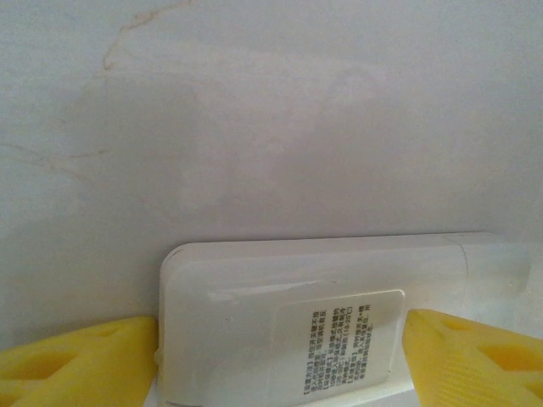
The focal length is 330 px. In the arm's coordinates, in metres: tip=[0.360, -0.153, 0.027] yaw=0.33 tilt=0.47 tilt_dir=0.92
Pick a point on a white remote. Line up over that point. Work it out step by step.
White remote: at (255, 289)
Spot straight below the gripper: (277, 327)
Error right in the image: about -0.008 m
Error up in the image: about 0.017 m
Image right, in the arm's axes = (cos(yaw), sin(yaw)) = (cos(0.33), sin(0.33)) = (0.946, 0.324)
Image up, in the arm's axes = (-sin(yaw), cos(yaw)) = (-0.324, 0.946)
Move = error right * image right + error up * image up = -0.008 * (0.946, 0.324) + 0.017 * (-0.324, 0.946) = (-0.013, 0.013) m
Goal = tip + move = (0.360, -0.153) + (-0.013, 0.013) = (0.347, -0.140) m
Length of the move = sqrt((-0.013)^2 + 0.013^2) = 0.018 m
Lined up to begin with (within 0.02 m)? 0.018 < 0.02, so yes
